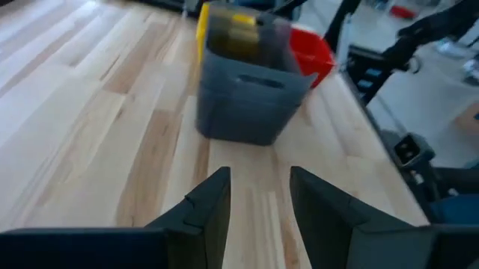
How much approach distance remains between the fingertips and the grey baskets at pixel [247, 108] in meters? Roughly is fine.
0.21 m.
